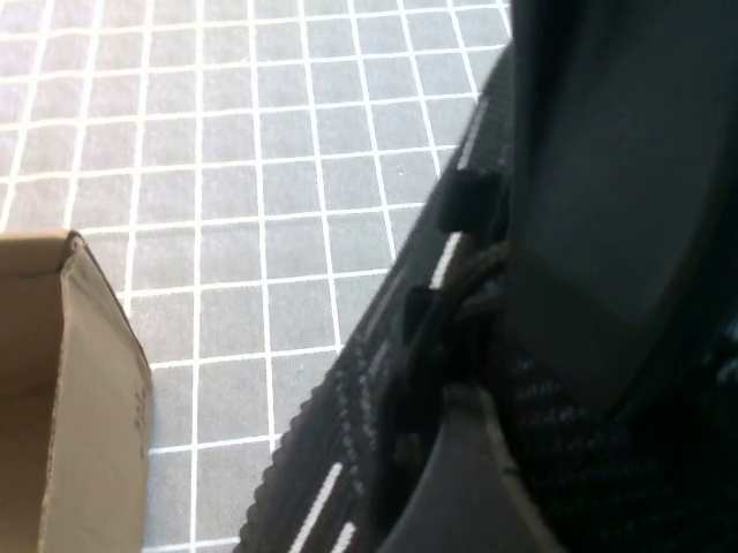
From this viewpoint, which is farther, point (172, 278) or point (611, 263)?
point (172, 278)

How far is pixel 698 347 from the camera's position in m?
0.075

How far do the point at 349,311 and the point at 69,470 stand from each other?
193mm

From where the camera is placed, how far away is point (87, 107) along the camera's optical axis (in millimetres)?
480

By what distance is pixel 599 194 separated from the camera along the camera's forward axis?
0.242ft

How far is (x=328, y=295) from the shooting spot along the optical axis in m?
0.403

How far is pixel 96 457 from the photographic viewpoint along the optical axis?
264 mm

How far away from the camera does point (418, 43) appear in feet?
1.701

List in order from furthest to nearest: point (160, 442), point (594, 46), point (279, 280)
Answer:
point (279, 280)
point (160, 442)
point (594, 46)

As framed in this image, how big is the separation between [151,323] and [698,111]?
364 millimetres

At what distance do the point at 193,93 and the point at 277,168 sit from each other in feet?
0.303

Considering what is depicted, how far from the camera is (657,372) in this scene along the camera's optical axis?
3.00 inches

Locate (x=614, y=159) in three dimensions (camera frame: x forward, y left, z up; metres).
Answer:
(0.071, -0.025, 0.013)

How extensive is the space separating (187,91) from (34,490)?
0.282 metres

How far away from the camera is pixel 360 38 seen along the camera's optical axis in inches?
20.48

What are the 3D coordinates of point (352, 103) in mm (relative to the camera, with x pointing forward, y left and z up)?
(486, 9, 131)

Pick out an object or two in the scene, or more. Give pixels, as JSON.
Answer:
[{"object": "ribbed sole", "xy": [346, 437]}]

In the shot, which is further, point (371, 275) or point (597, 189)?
point (371, 275)
